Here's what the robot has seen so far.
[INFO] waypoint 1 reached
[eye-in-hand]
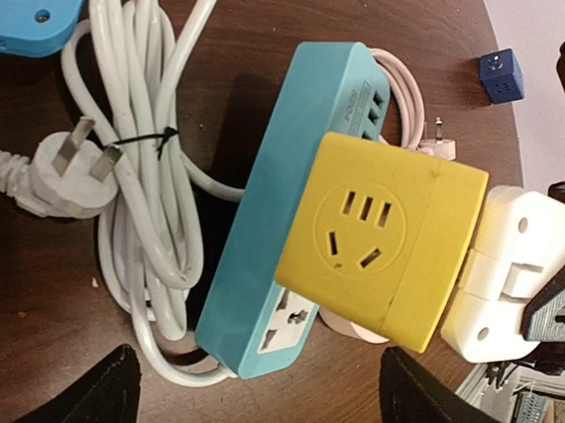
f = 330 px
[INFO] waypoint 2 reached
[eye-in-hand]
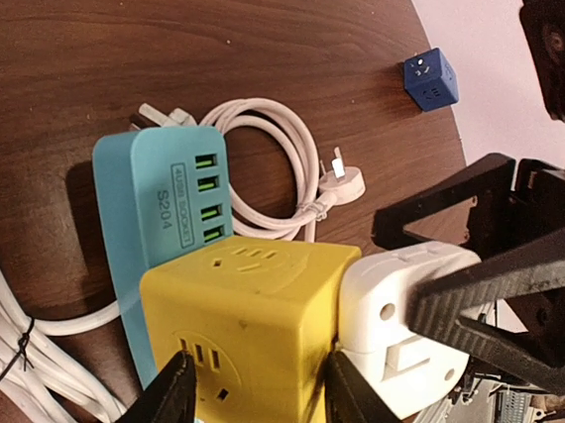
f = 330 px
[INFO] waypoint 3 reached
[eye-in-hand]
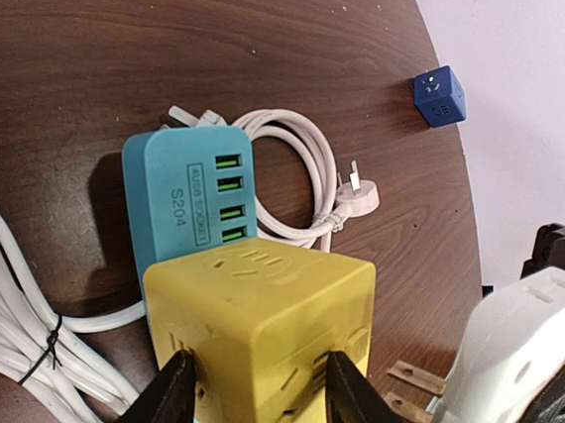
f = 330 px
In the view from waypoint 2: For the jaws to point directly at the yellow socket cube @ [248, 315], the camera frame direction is up.
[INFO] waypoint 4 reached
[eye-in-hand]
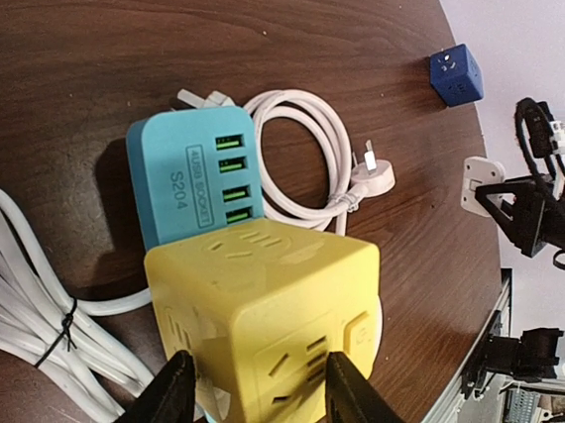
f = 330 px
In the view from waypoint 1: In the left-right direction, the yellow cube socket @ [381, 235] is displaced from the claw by 37 millimetres right.
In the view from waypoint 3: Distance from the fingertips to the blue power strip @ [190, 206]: 66 millimetres.
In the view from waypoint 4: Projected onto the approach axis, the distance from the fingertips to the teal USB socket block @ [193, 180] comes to 56 millimetres.
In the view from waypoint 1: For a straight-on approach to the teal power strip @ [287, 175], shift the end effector 11 millimetres right and 40 millimetres up.
